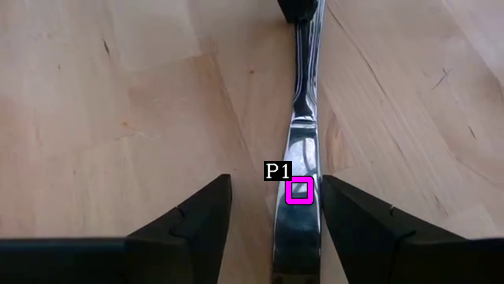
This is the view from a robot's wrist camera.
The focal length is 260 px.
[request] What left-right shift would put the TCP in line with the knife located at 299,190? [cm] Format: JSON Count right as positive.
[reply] {"right_cm": 0.7}
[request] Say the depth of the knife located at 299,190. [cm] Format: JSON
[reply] {"estimate_cm": 9.3}
